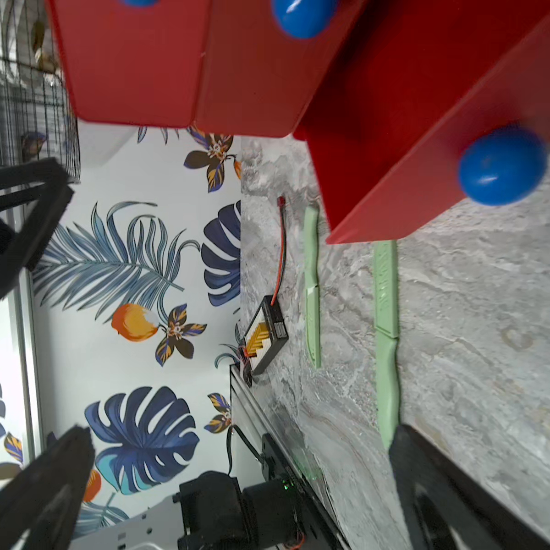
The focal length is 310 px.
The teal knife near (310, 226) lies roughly 0.275 m from the fingertips.
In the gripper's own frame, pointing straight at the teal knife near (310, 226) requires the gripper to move down.
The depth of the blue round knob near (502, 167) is 0.123 m.
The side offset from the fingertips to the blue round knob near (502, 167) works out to 0.103 m to the right.
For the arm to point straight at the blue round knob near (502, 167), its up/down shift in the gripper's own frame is 0.067 m up.
